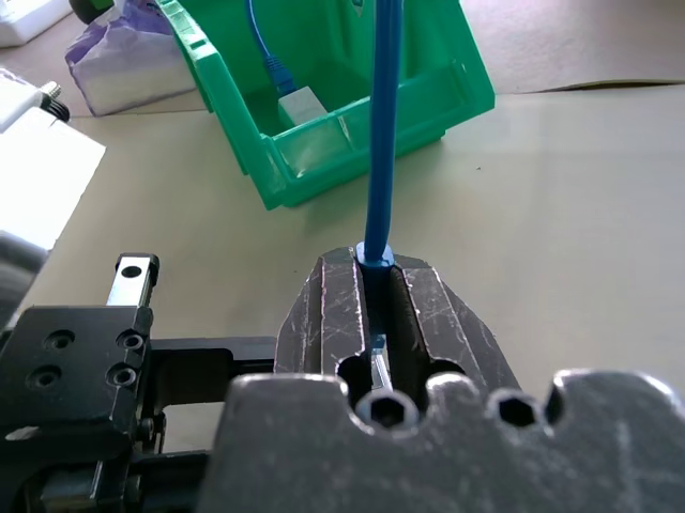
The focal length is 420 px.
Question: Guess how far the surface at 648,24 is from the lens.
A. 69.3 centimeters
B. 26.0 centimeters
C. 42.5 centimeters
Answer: B.

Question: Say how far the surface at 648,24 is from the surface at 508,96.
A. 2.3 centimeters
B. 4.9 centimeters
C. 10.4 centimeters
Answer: C.

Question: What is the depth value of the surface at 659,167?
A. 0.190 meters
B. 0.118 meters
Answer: A.

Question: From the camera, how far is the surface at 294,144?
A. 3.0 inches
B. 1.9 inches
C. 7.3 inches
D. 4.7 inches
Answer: C.

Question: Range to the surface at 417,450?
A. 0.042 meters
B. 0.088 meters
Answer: A.

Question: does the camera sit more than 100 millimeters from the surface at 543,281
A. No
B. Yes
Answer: B.

